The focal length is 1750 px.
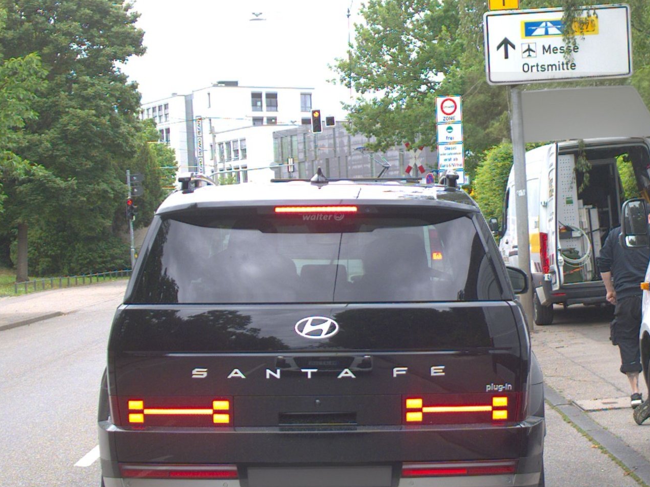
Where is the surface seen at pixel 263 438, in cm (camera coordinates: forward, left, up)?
(665, 23, -74)

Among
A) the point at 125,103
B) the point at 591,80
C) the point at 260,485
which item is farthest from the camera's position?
the point at 125,103

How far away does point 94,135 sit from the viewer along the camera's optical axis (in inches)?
2531

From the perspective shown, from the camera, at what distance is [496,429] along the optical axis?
663 cm

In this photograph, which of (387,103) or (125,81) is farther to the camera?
(387,103)

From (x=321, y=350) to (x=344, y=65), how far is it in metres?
57.1

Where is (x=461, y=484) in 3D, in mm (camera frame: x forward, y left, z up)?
(6658, -524, -917)

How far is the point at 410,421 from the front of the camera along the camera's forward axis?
666 cm

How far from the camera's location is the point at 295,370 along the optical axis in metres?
6.53

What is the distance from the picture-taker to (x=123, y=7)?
6109 centimetres

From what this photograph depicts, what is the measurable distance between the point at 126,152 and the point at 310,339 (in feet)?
180

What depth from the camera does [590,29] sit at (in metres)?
23.8

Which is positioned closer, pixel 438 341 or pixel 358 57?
pixel 438 341

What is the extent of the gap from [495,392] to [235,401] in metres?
1.00

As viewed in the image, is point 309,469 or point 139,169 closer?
point 309,469

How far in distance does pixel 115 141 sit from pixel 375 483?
54516 millimetres

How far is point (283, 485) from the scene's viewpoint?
264 inches

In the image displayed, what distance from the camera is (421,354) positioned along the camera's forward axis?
21.8 ft

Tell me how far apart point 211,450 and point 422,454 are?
80 centimetres

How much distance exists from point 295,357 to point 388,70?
187 ft

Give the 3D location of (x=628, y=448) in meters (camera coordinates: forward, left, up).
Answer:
(11.84, -2.07, -1.39)

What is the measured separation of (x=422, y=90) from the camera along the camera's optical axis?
6337cm

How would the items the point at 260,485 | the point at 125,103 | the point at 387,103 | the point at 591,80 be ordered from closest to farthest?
the point at 260,485 < the point at 591,80 < the point at 125,103 < the point at 387,103
